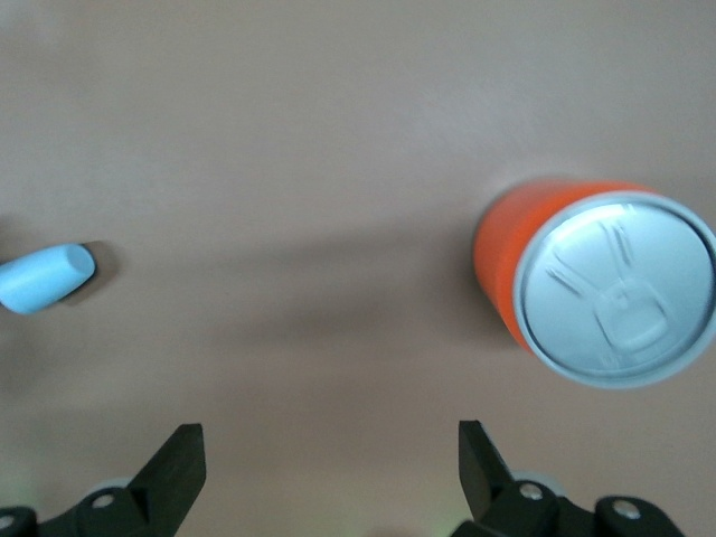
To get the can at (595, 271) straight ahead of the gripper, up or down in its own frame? Go up.
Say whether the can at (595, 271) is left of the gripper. no
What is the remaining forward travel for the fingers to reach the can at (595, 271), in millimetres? Something like 194 millimetres.
